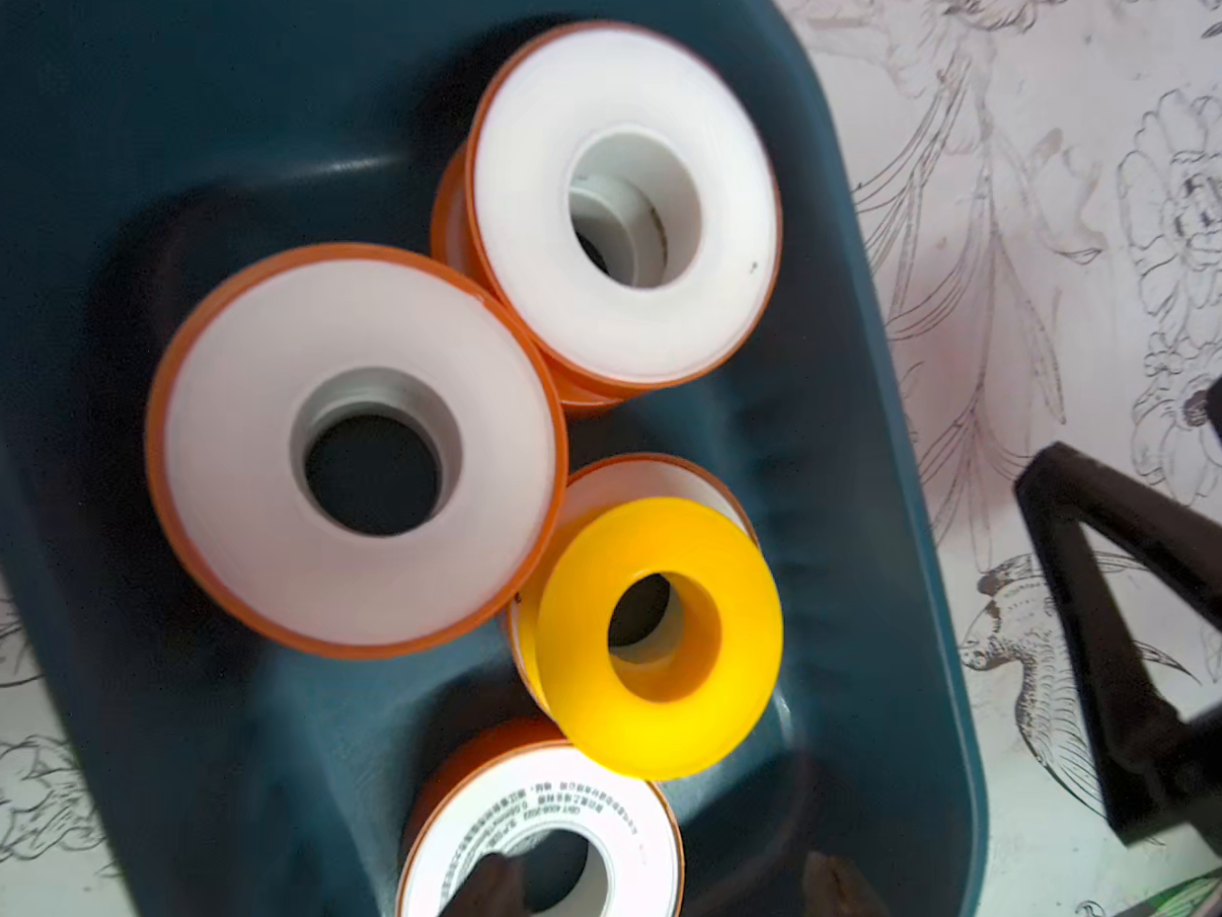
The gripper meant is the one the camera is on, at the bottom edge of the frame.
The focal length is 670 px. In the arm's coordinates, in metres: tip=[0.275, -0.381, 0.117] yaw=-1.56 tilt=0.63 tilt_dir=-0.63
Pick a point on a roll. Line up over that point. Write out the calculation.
Roll: pixel (342, 330)
Going straight down, the gripper lands at: (555, 753)
Error right in the image ≈ -0.045 m
Error up in the image ≈ 0.082 m
Image right, in the arm's axes = (cos(yaw), sin(yaw)) = (cos(-1.56), sin(-1.56)) = (0.011, -1.000)
Image up, in the arm's axes = (-sin(yaw), cos(yaw)) = (1.000, 0.011)
Move = error right × image right + error up × image up = -0.045 × (0.011, -1.000) + 0.082 × (1.000, 0.011) = (0.082, 0.046) m
Target = tip + move = (0.275, -0.381) + (0.082, 0.046) = (0.357, -0.335) m
Length of the move = √(0.082² + 0.046²) = 0.094 m
Already lined up (within 0.02 m)? 0.094 ≥ 0.02, so no
